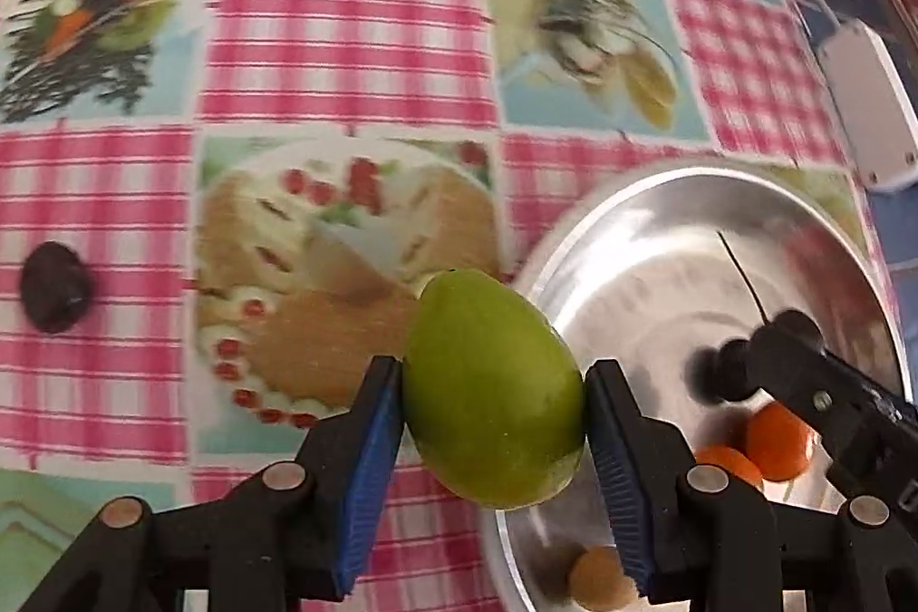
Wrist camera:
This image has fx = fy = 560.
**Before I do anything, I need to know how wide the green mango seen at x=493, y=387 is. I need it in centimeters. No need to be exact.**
4

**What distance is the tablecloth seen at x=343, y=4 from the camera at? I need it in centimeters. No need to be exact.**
23

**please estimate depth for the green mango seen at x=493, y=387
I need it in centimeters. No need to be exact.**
10

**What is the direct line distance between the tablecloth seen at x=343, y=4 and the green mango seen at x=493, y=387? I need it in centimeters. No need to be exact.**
19

